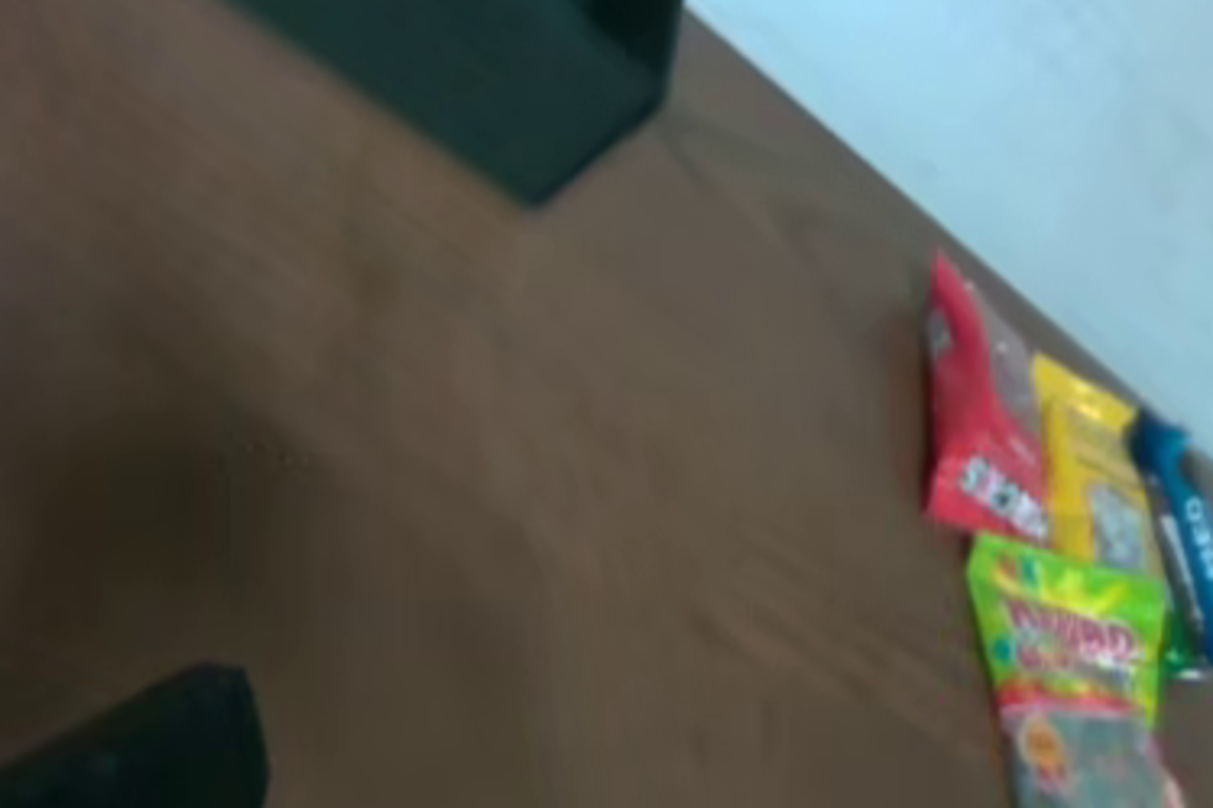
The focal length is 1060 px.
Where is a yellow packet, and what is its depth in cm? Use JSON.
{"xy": [1101, 530], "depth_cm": 61.7}
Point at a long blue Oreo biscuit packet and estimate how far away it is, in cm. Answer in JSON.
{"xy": [1159, 439], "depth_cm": 68.9}
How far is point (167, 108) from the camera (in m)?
0.321
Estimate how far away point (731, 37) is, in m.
0.601
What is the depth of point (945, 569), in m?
0.518
